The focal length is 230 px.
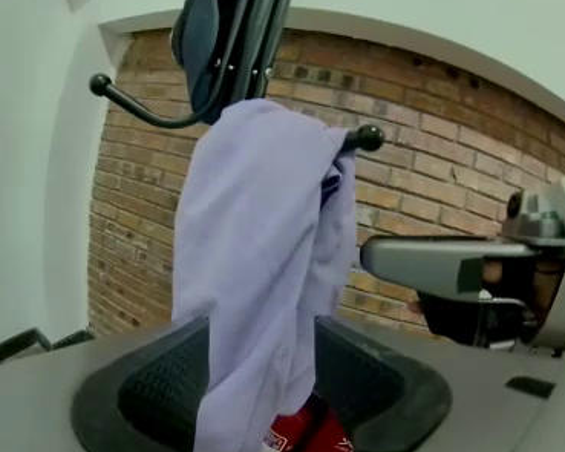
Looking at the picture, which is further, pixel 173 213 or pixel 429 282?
pixel 173 213

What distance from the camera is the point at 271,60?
0.640ft

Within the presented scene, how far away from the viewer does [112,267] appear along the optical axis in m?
0.759

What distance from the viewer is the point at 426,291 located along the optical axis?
12.9 centimetres

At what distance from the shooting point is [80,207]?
2.309 ft

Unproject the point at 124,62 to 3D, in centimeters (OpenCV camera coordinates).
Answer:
(-60.2, -63.3, 64.6)

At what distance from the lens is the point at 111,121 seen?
68.4cm

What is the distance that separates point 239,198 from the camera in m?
0.150

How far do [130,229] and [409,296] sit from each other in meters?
0.923

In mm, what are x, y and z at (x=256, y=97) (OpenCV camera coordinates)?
(-23, -123, 200)

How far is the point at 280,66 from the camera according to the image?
57.8 centimetres

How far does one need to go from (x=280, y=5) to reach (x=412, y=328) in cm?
79.3

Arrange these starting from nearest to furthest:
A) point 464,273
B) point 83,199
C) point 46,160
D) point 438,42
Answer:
1. point 464,273
2. point 438,42
3. point 46,160
4. point 83,199

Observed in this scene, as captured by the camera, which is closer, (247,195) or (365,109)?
(247,195)

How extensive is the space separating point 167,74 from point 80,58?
0.339 meters

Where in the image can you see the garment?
[258,278]

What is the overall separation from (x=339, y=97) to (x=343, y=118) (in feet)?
0.205

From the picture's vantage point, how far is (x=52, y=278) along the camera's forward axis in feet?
2.125
